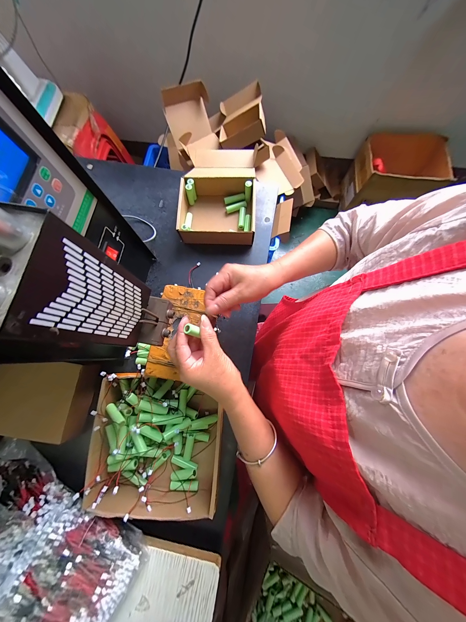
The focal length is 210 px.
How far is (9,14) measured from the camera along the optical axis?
0.649 meters

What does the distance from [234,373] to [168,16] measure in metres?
1.547

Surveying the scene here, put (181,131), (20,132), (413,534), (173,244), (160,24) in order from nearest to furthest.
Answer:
(413,534)
(20,132)
(173,244)
(181,131)
(160,24)

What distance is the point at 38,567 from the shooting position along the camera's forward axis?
28.6cm

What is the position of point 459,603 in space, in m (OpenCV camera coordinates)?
(0.133, 0.171, 0.122)

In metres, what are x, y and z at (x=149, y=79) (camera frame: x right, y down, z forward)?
(-0.435, -1.206, 1.078)

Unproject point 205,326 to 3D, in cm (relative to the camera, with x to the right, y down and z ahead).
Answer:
(-3.8, 2.1, 28.0)

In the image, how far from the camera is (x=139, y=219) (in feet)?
1.610

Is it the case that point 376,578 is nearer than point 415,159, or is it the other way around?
point 376,578

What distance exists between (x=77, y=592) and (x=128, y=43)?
1800 mm

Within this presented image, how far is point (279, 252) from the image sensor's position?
4.223 feet

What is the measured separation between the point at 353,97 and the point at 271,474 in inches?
45.83

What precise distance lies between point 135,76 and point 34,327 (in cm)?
160.2

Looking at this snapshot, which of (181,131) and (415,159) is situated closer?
(181,131)

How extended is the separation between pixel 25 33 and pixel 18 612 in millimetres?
1825

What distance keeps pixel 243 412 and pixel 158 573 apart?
315 millimetres

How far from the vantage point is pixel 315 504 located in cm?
24.4

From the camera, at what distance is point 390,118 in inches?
34.00

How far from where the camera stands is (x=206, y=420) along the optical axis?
0.377 meters

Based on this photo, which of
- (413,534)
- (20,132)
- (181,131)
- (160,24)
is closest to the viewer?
(413,534)

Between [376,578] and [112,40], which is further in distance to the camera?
[112,40]

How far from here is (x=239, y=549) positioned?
46.5 centimetres

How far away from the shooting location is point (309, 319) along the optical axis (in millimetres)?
271
